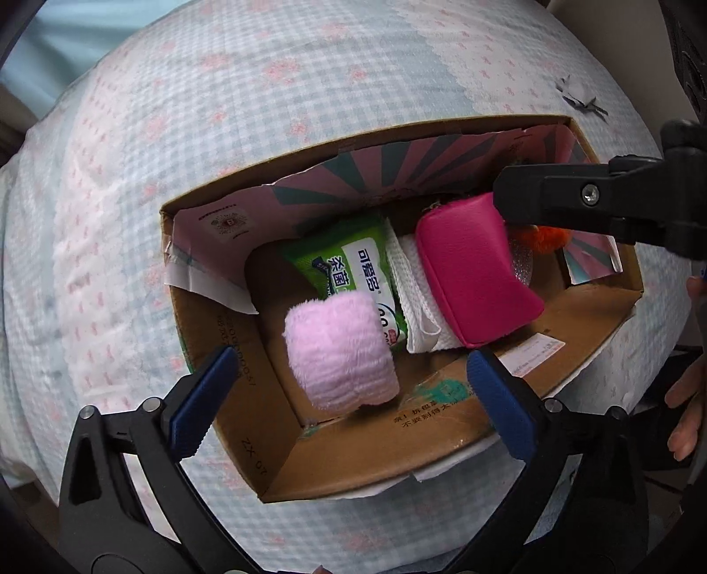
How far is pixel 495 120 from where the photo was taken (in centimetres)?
14.3

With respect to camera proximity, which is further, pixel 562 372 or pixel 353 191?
pixel 353 191

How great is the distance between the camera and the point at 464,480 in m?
0.196

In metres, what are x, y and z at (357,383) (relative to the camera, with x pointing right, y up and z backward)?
(0.002, -0.063, -0.143)

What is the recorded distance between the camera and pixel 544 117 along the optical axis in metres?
0.148

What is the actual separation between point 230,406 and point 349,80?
1.039 ft

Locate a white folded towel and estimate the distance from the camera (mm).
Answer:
(420, 305), 172 mm

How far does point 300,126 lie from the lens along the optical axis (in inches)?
9.43

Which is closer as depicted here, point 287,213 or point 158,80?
point 287,213

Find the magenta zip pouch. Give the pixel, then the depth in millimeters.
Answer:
[473, 270], 166 millimeters

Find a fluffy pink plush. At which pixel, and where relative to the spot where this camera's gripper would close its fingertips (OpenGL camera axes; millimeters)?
[340,353], offset (-7, -10, -10)

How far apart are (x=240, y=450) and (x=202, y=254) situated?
0.115m

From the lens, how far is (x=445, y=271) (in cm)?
17.0

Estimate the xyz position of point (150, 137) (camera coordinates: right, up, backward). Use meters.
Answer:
(-0.249, 0.162, -0.233)

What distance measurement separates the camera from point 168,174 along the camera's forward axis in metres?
0.227

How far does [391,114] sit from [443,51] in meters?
0.158

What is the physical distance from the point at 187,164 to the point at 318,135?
14.0 centimetres

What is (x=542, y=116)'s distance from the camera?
14.7 cm

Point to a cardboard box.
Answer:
(274,424)

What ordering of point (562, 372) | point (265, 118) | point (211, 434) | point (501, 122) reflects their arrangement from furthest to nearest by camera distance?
point (265, 118)
point (211, 434)
point (501, 122)
point (562, 372)

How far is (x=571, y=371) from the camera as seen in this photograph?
11.6cm
